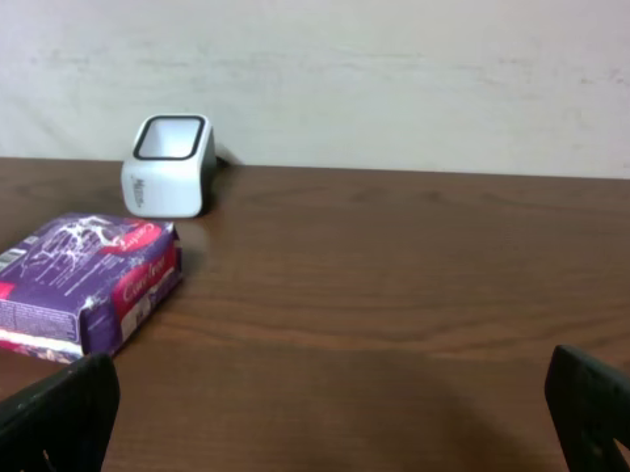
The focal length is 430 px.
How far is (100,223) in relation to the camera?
35.7 centimetres

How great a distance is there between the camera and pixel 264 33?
1.731 ft

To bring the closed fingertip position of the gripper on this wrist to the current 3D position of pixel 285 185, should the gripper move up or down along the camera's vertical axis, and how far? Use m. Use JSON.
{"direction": "up", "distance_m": 0.101}

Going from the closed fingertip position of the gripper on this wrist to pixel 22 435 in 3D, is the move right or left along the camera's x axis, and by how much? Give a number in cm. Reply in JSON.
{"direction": "left", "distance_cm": 4.8}

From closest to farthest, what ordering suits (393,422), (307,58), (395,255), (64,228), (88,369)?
(88,369)
(393,422)
(64,228)
(395,255)
(307,58)

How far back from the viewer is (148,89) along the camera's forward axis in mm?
582

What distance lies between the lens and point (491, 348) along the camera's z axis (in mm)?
317

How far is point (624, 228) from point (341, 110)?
1.191 feet

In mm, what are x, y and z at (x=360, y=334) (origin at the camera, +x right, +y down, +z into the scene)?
(36, 77, 331)

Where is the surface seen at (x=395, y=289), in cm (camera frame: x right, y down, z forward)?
(7.2, 4.8, 38.0)

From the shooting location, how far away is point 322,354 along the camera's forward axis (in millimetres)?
315

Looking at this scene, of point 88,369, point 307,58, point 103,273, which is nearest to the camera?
point 88,369

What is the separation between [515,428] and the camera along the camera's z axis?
260mm

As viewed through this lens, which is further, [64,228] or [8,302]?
[64,228]

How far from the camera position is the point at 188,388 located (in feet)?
0.955

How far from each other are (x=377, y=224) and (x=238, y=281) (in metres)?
0.172

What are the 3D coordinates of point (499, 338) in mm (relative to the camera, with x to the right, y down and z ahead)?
(143, 80, 325)

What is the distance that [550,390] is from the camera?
0.311 ft

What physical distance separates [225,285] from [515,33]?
0.440m

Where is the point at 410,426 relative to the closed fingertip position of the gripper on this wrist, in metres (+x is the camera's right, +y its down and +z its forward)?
(0.057, 0.084, 0.168)

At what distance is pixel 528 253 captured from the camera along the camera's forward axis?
1.392 ft

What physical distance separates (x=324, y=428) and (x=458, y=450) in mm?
81

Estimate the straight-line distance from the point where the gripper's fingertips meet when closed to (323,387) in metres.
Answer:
0.207

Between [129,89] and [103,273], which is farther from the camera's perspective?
[129,89]

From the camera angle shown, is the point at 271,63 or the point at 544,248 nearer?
the point at 544,248

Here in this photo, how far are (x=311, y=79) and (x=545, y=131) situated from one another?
0.315 metres

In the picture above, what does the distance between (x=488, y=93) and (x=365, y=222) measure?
240 mm
